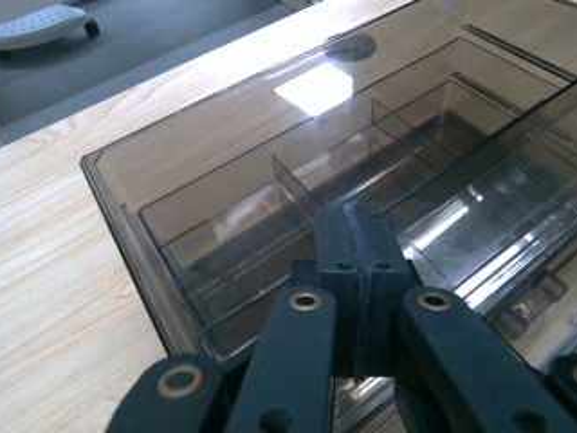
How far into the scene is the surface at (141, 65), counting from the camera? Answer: Approximately 1.386m
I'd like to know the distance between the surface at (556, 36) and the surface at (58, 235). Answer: Approximately 0.313m
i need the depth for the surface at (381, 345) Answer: Approximately 0.082m
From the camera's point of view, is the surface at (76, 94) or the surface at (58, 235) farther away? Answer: The surface at (76, 94)
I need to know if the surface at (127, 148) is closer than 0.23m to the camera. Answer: Yes
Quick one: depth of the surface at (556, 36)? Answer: Approximately 0.190m
